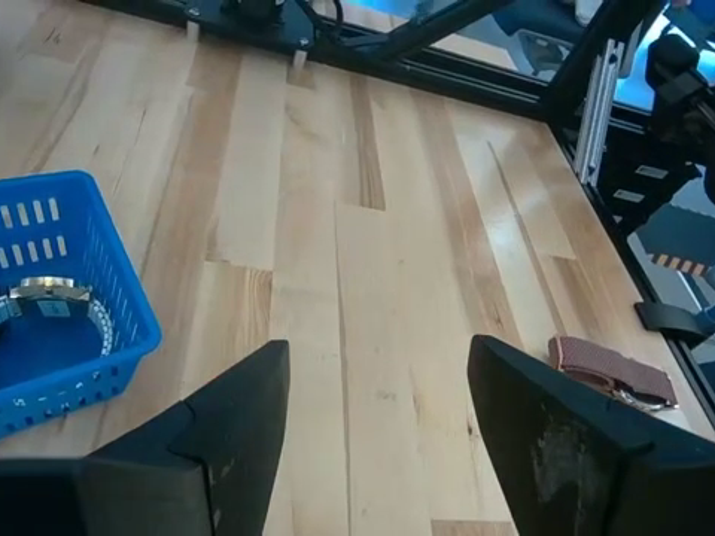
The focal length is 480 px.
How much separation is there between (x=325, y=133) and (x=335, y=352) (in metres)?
0.223

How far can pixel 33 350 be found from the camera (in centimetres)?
23.0

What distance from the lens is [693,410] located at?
0.352m

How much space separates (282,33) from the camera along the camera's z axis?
0.479 metres

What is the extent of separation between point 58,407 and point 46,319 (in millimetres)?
57

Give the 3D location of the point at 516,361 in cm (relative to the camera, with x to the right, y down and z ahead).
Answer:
(3.0, 1.7, 9.1)

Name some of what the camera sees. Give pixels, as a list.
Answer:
- blue mesh tray [85, 201]
- silvery ring [18, 322]

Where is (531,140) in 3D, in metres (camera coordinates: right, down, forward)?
(0.194, -0.143, 0.548)

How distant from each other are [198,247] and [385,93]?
0.979 ft

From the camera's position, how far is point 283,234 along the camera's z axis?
1.105ft

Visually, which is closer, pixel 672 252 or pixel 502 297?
pixel 502 297

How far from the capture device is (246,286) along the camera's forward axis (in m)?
0.299

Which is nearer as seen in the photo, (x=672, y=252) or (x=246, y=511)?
(x=246, y=511)

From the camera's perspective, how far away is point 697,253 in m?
2.239

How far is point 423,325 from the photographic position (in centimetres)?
32.4

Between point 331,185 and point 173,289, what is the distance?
159mm

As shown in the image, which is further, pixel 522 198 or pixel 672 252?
pixel 672 252

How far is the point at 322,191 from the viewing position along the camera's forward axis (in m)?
0.380
